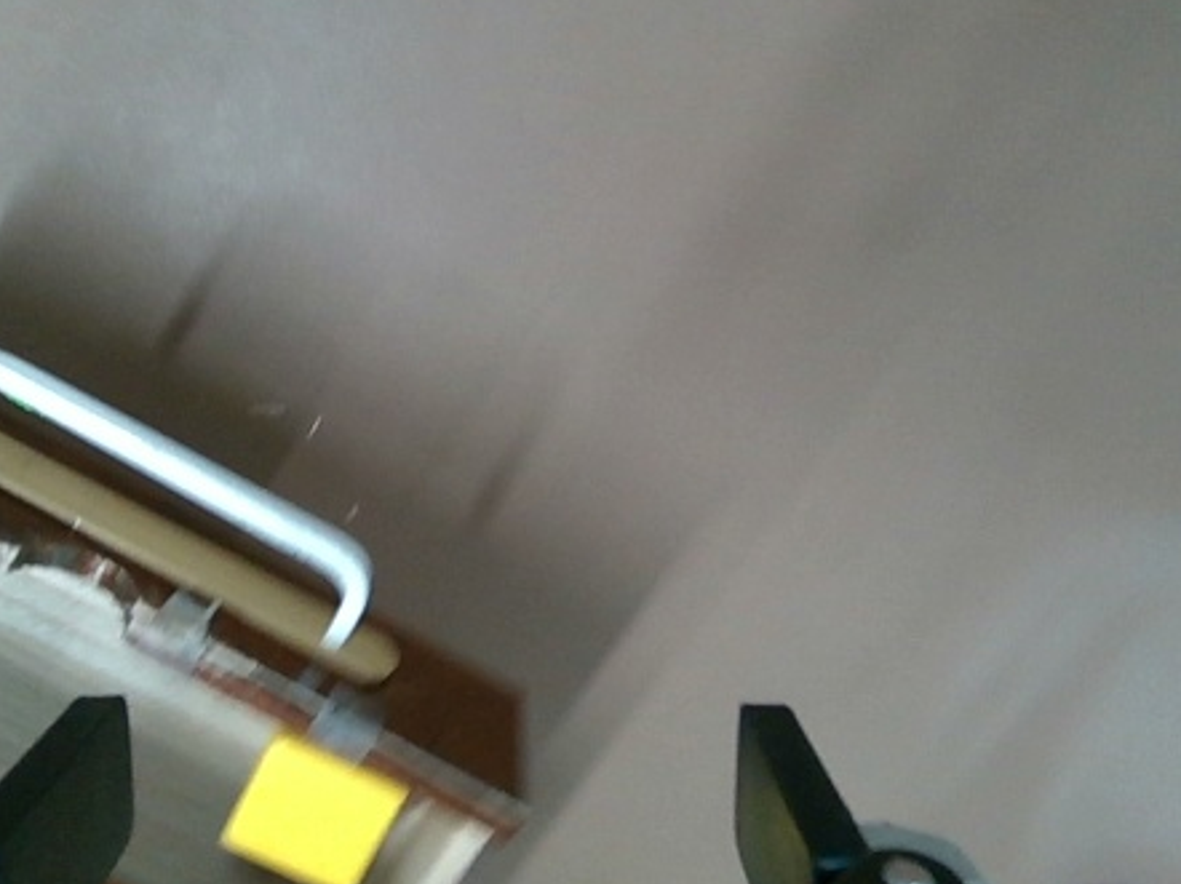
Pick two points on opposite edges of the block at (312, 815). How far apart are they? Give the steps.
True size ≈ 5.1 cm
Endpoints: (246, 785), (377, 846)
Apparent size = √((377 - 246)² + (846 - 785)²) = 145 px
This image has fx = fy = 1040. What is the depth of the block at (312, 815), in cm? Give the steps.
Distance from the camera = focal length × true size / apparent size = 1040 × 5.1 / 145 = 36.6 cm
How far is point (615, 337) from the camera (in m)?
0.489
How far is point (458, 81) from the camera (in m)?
0.461
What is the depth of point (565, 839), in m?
0.565
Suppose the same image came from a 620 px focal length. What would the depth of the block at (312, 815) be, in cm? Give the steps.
Distance from the camera = focal length × true size / apparent size = 620 × 5.1 / 145 = 21.8 cm
